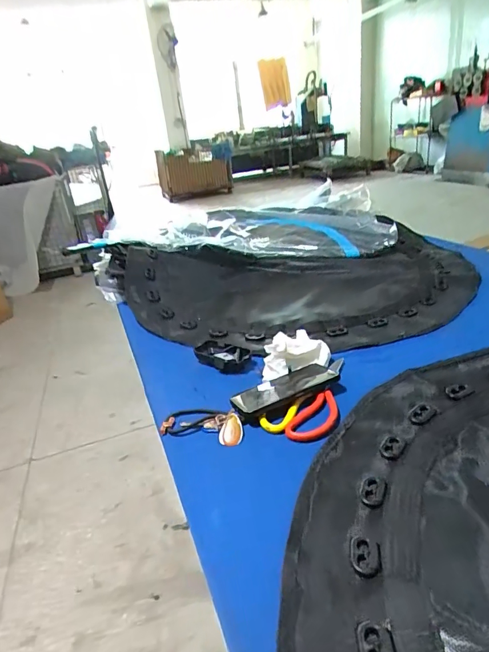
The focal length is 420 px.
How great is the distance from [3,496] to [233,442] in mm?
1367

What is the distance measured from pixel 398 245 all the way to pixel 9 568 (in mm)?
1500

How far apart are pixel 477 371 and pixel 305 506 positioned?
386 millimetres

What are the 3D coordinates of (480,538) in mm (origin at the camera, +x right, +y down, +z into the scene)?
(228, 205, 402)

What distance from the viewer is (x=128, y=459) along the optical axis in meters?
1.562

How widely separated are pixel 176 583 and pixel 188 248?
35.88 inches

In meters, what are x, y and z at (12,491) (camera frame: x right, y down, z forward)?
(-0.862, 0.615, 1.548)

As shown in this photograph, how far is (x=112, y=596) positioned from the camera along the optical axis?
113.5cm

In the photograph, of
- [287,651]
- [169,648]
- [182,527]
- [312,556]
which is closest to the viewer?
[287,651]

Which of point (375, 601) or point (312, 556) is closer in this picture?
point (375, 601)

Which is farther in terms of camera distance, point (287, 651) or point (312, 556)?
point (312, 556)

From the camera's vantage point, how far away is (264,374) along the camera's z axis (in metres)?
0.696

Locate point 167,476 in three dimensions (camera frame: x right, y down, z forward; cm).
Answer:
(-26.8, 52.5, 145.2)

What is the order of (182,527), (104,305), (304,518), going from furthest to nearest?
(104,305) → (182,527) → (304,518)

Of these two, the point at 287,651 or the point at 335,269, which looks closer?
the point at 287,651

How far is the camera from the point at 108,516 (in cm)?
136.3

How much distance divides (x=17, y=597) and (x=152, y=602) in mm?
402

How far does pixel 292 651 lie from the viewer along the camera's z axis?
32.9 cm

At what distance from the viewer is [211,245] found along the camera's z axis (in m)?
1.187

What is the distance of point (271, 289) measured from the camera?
1042 mm

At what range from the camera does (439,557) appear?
387 millimetres

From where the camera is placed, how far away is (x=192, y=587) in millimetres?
1104

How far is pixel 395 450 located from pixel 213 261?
0.746 m
